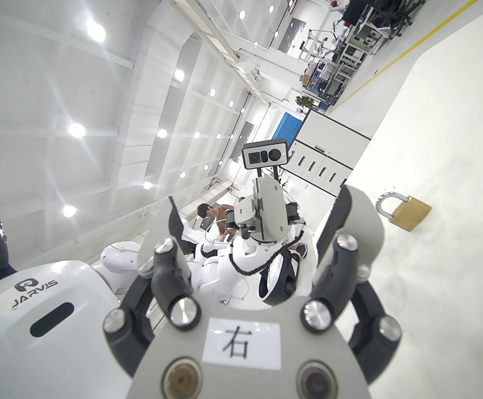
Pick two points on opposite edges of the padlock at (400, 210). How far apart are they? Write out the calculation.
Physical size ≈ 4.2 cm
Endpoints: (394, 224), (408, 196)
Apparent size = √((408 − 394)² + (224 − 196)²) = 31 px
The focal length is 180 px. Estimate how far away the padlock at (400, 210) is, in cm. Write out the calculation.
Distance from the camera = focal length × physical size ÷ apparent size = 180 × 4.2 ÷ 31 = 24.4 cm
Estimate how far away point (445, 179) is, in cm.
22.7
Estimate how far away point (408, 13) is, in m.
2.662
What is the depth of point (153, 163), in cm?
416.7
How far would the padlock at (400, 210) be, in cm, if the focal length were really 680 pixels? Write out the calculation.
Distance from the camera = focal length × physical size ÷ apparent size = 680 × 4.2 ÷ 31 = 92.1 cm
